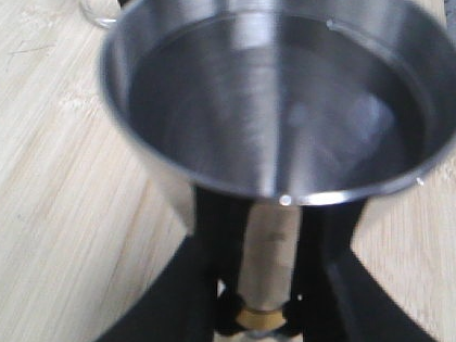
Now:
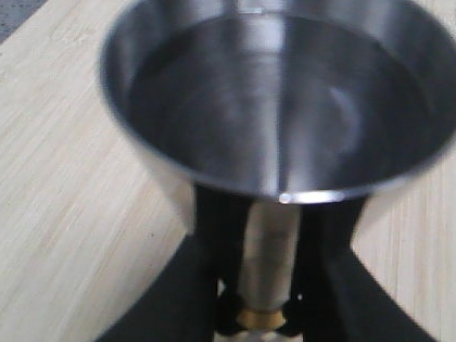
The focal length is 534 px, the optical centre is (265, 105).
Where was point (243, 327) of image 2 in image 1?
on the gripper
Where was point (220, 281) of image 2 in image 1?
on the gripper
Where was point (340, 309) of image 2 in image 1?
on the gripper
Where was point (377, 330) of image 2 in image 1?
on the gripper
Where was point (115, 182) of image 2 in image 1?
out of view
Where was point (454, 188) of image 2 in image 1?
hidden
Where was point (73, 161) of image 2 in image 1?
out of view
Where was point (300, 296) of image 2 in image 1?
on the gripper
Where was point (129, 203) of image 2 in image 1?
out of view
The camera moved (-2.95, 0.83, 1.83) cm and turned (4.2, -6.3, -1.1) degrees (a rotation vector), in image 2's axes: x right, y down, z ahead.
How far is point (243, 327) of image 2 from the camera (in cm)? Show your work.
In image 1: it moves with the camera, so can't triangulate
Estimated depth ≈ 7.4 cm
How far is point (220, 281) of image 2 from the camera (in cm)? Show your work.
In image 1: it moves with the camera, so can't triangulate
Estimated depth ≈ 8.6 cm
